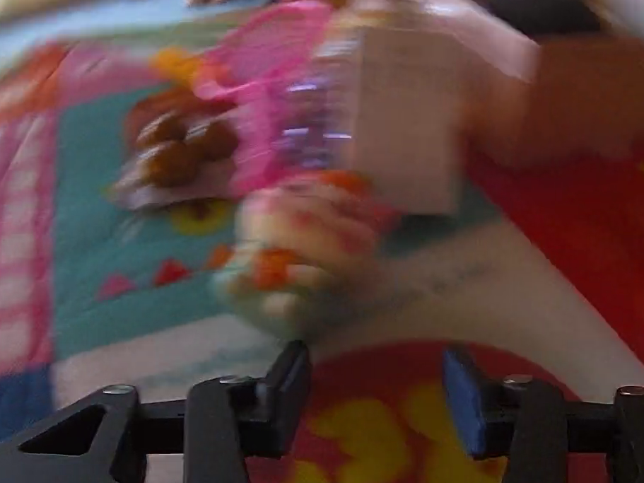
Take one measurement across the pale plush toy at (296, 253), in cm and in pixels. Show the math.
Actual size ≈ 6.1 cm
Endpoints: (264, 330), (332, 171)
Size in the image = √((332 − 264)² + (330 − 171)²) = 173 px
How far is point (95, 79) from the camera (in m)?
0.329
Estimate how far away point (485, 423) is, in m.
0.095
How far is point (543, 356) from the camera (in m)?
0.180
